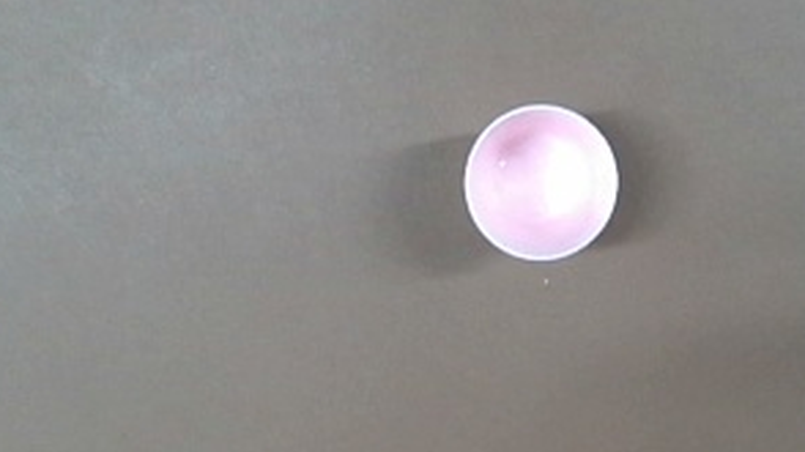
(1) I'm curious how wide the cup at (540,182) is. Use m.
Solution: 0.083
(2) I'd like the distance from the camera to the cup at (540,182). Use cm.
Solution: 58.2
